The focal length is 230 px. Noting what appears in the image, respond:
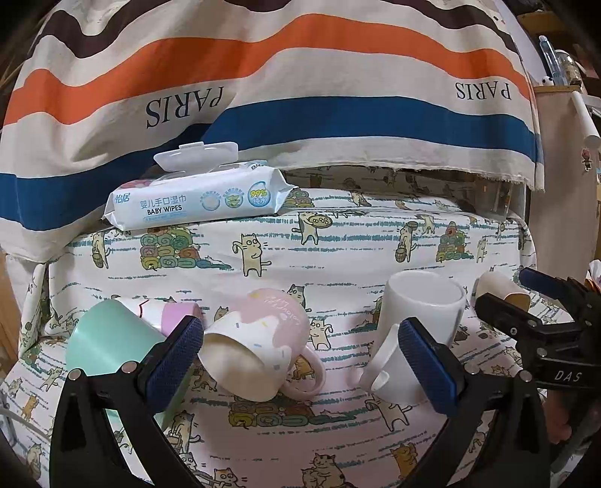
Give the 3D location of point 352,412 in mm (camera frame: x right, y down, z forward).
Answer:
(49, 147, 169)

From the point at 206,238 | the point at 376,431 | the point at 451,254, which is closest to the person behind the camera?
the point at 376,431

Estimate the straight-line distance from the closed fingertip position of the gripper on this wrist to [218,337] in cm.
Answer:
8.6

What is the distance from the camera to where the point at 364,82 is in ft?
0.85

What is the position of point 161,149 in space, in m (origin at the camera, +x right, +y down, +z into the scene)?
(-0.180, -0.132, 0.242)

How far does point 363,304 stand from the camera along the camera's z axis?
0.31 meters

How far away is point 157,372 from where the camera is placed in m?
0.06

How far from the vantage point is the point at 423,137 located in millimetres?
285

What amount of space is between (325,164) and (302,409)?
31.0cm

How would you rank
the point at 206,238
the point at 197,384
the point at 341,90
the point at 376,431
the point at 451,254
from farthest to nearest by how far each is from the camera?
the point at 451,254 > the point at 341,90 > the point at 206,238 > the point at 197,384 > the point at 376,431

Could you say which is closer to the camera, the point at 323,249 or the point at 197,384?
the point at 197,384

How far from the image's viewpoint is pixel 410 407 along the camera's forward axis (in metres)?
0.16

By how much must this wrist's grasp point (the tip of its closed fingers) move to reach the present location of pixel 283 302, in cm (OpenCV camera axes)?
(-1.5, 1.4, 8.5)

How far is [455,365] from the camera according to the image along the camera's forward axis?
6.2 centimetres

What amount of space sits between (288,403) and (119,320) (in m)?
0.17

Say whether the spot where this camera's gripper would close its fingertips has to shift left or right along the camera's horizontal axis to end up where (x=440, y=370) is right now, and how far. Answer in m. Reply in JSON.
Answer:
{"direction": "right", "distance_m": 0.052}

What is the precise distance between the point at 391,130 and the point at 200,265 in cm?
31.3

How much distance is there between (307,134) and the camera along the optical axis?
0.989 feet

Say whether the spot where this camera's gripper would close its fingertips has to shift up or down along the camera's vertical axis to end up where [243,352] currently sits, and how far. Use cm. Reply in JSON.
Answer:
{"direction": "down", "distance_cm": 5.1}

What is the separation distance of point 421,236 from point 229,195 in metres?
0.25

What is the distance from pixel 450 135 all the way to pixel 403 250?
23.0 cm

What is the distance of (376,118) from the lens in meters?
0.28

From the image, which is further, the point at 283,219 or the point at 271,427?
the point at 283,219

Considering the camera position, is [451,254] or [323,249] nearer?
[323,249]

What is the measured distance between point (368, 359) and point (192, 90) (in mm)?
392

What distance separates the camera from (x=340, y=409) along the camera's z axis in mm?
173

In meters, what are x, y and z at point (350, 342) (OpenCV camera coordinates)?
(0.065, 0.115, 0.271)
